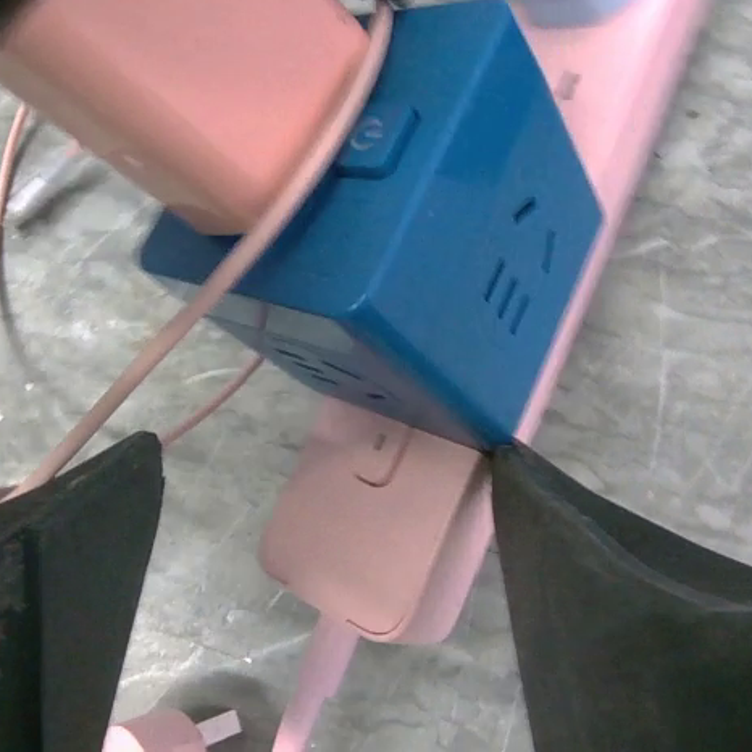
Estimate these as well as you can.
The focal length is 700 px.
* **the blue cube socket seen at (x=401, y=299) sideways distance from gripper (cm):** right: 1.3
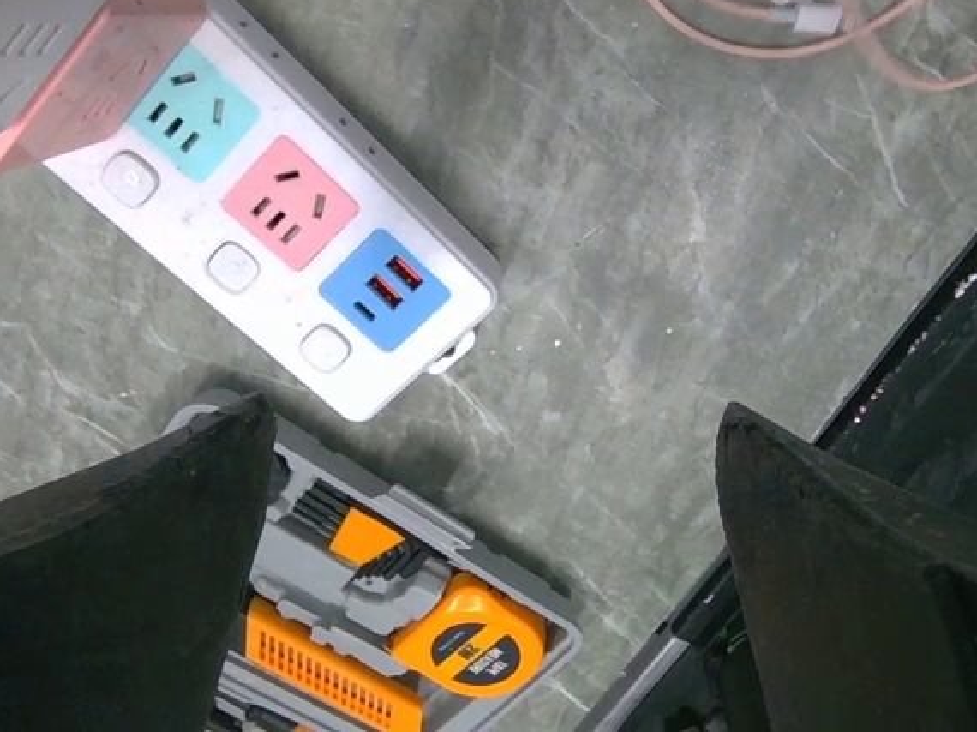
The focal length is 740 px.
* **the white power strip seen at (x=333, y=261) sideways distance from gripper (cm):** left: 6.0
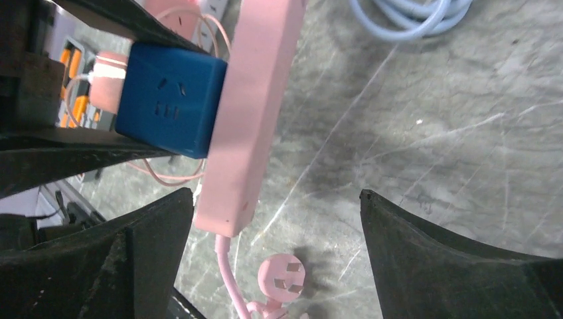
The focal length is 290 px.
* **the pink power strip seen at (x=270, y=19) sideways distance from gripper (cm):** left: 0.4
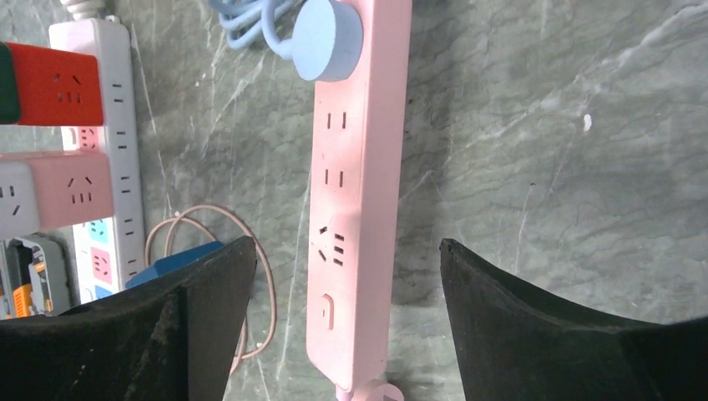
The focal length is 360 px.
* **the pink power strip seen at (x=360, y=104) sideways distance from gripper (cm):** right: 0.5
